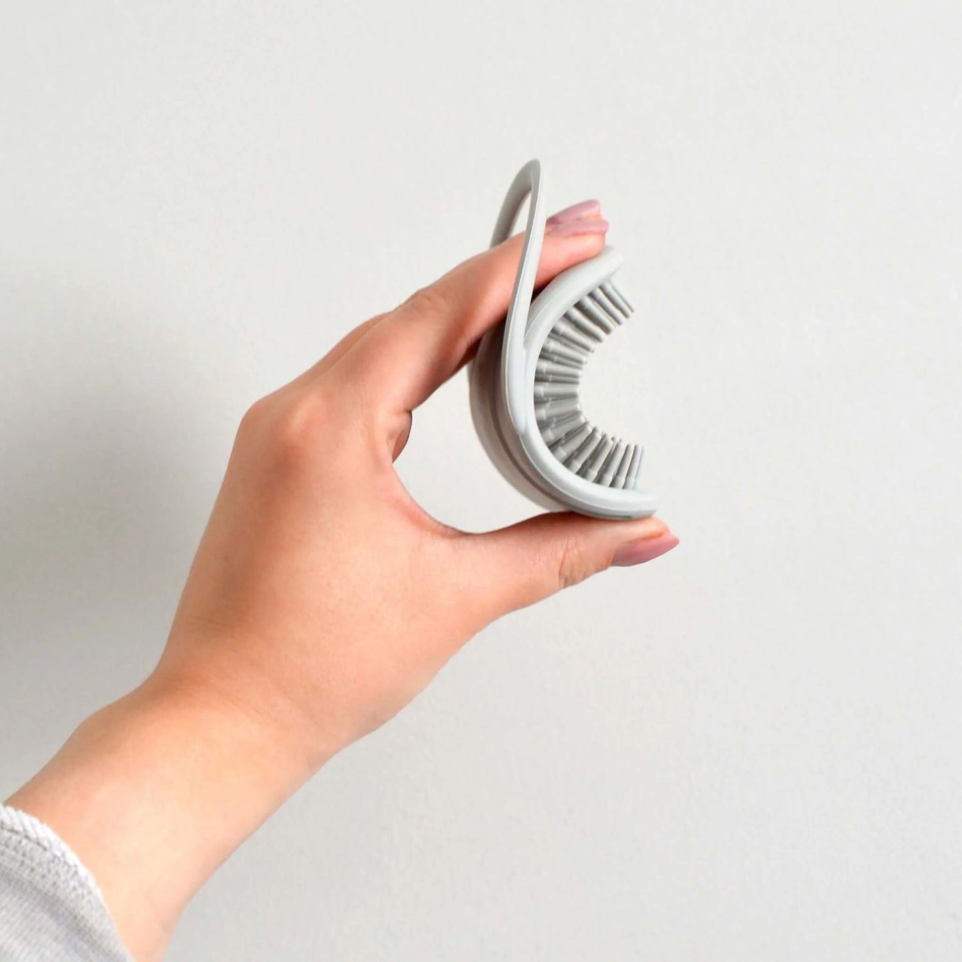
Looking through the camera, the curved brush handle at x=521, y=279 is about 401 millimeters away.
